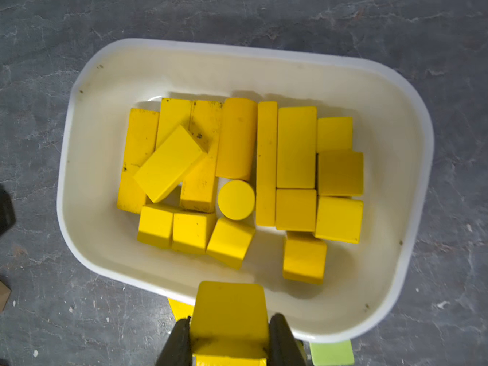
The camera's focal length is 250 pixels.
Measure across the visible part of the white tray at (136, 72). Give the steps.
Actual size ~ 25.4 cm
Opposite edges: (63, 145), (420, 217)
Size in the image = sqrt((420 - 63)**2 + (217 - 145)**2) = 364 px
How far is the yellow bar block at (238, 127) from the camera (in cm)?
19.1
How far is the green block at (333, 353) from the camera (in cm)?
18.3
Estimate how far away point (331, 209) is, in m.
0.181
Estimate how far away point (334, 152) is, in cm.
18.2
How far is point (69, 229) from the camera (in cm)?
19.3
